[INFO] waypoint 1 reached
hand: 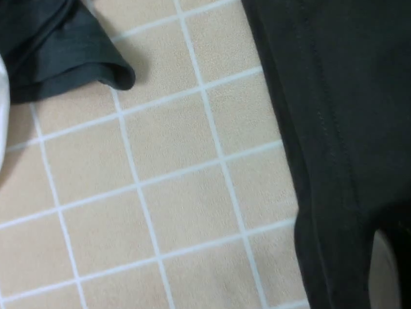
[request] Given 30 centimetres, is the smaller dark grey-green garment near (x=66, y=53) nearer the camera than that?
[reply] Yep.
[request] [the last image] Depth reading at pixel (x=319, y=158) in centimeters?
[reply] 20.3 centimetres.
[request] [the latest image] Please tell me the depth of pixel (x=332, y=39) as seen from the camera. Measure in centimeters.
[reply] 20.2 centimetres.
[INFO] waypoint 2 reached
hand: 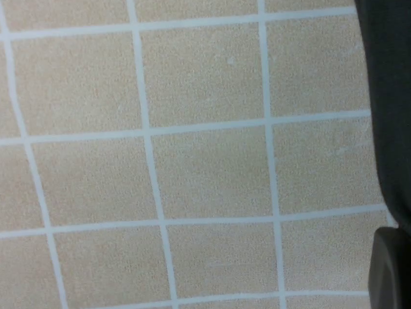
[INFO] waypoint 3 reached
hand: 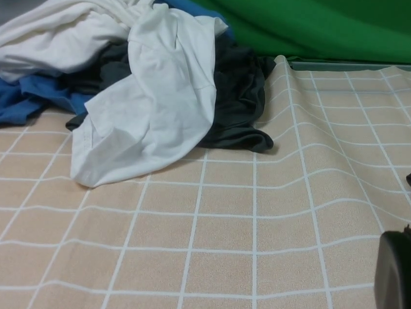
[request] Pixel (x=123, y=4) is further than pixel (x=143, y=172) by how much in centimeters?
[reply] 11.9 centimetres.
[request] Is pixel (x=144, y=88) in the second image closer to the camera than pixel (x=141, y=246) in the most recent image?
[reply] Yep.
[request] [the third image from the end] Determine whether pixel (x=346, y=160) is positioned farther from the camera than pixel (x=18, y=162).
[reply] Nope.
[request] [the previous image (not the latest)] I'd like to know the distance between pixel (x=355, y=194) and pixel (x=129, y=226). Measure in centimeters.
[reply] 9.8 centimetres.
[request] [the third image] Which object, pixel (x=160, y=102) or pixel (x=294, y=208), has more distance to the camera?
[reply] Pixel (x=160, y=102).
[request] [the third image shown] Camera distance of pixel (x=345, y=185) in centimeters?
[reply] 36.9 centimetres.
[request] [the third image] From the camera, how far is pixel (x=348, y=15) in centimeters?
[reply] 61.0 centimetres.
